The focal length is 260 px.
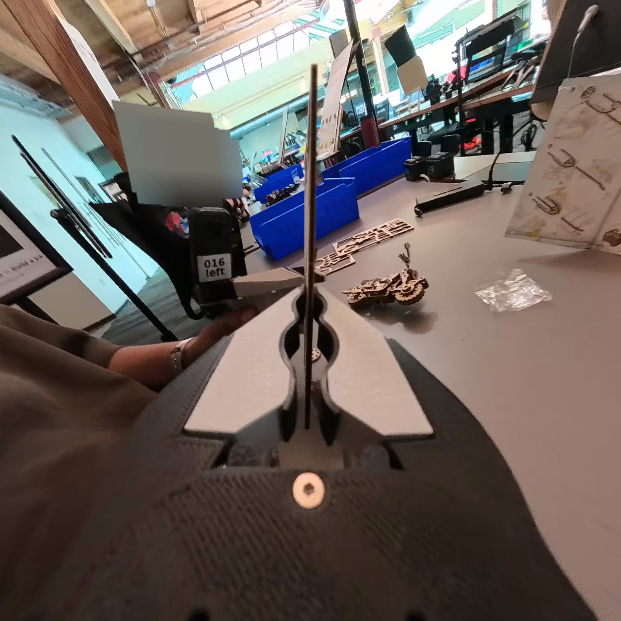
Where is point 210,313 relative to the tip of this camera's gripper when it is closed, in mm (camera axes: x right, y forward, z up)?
(-114, 143, -18)

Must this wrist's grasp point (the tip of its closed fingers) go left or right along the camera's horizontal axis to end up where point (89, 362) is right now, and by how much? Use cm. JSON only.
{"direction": "left", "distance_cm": 26.7}

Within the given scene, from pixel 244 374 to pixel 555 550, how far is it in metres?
0.200

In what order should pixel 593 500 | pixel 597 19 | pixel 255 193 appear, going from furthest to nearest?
pixel 255 193
pixel 597 19
pixel 593 500

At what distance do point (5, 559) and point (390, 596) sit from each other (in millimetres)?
269

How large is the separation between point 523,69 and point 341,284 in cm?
217.0

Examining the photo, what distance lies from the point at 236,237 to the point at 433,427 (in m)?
1.282

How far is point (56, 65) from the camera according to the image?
4.456 feet

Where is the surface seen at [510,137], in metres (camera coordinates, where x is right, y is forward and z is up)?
(1.570, 2.042, 1.352)

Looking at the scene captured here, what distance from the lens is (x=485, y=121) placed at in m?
2.008

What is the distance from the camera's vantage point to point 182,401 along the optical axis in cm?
7.1

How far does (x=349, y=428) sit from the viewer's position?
0.069 metres

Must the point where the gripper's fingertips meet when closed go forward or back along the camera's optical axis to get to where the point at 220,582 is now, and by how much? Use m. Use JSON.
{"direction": "back", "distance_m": 0.113}

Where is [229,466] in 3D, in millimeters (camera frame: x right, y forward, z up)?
(-18, 57, -34)

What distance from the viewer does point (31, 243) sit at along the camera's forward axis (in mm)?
615

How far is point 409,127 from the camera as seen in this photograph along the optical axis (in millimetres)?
2650

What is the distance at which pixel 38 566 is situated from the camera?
17.3 centimetres

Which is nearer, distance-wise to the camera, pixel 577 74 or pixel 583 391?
pixel 583 391

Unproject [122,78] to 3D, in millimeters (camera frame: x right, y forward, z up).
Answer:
(-3329, 4612, 4102)

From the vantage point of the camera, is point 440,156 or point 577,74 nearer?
point 577,74

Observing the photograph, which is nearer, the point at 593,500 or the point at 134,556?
the point at 134,556

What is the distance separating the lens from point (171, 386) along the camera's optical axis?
2.99 inches

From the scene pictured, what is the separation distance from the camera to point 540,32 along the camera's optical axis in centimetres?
419.4

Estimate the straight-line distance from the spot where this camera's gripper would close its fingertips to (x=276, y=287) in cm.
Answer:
5.1

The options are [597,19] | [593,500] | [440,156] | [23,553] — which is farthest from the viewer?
[440,156]

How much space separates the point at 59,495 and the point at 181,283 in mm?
1072

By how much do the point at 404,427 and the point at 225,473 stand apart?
4.3 centimetres
